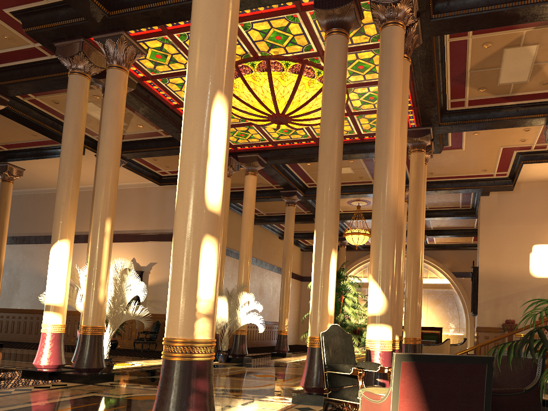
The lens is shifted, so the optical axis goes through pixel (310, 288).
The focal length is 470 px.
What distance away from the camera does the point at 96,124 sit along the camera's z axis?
12.4 m

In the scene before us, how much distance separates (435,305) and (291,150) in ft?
54.5

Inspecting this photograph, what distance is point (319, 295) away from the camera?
21.2 ft

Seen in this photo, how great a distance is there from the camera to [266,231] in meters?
24.0

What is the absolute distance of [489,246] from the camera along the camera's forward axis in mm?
16069

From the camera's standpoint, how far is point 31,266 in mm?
18998

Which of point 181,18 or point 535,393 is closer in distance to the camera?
point 535,393

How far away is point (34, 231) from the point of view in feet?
62.8

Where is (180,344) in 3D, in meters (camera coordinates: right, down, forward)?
(-0.88, 0.38, 3.15)

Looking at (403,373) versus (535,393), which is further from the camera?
(535,393)

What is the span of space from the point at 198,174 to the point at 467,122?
921 centimetres

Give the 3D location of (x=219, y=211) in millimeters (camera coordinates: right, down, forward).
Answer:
(-662, -556, 3345)

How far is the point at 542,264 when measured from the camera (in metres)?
15.5

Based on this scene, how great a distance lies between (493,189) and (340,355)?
498 inches

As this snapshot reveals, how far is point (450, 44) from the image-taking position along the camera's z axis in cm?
833

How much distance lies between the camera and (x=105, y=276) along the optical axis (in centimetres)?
778

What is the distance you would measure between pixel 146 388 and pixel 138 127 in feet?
26.7

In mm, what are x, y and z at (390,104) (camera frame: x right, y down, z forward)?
(1070, -2555, 6450)

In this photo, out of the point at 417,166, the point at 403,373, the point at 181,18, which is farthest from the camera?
the point at 417,166

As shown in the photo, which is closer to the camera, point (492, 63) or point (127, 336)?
point (492, 63)

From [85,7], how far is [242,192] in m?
10.8

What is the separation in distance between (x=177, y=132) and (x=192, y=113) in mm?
9454

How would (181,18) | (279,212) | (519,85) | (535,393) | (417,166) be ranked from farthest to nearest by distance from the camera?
(279,212), (417,166), (519,85), (181,18), (535,393)
